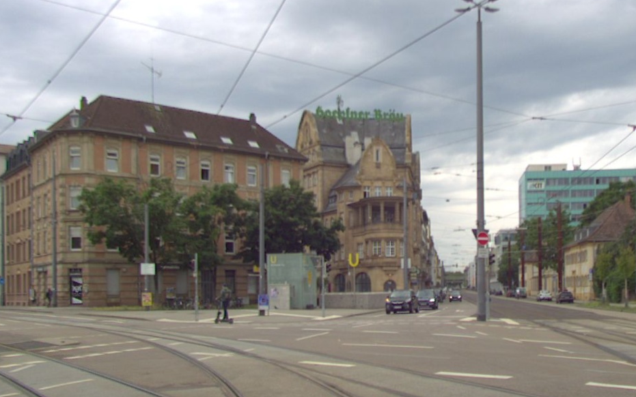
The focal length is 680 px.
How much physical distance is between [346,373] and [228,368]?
2.75m

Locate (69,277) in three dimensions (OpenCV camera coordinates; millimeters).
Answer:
(-21926, 6925, 61970)

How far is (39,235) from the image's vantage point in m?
68.5

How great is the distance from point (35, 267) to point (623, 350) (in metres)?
63.7

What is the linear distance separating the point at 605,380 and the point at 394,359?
205 inches

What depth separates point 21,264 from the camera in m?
74.0

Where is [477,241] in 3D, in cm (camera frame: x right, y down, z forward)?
(707, 186, 2968)

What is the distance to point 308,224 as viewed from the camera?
6272 cm

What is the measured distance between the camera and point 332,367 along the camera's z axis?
13390 millimetres

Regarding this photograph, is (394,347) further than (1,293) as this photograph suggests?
No

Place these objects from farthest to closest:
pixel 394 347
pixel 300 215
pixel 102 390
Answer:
pixel 300 215, pixel 394 347, pixel 102 390

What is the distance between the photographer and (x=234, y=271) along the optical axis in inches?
2759

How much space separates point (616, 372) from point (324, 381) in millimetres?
5176

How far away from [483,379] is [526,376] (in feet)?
2.38

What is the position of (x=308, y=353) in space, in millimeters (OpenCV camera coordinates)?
(-228, 3769, 16852)

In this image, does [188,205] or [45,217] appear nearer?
[188,205]

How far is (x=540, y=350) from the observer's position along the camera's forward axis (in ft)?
52.8

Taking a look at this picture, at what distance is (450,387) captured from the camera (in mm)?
10087

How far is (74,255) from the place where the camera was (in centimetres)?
6207

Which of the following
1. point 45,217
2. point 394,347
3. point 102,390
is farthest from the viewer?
point 45,217

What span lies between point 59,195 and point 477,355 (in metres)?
55.0

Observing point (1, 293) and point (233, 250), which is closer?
point (233, 250)

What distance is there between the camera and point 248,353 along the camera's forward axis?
17.2 metres
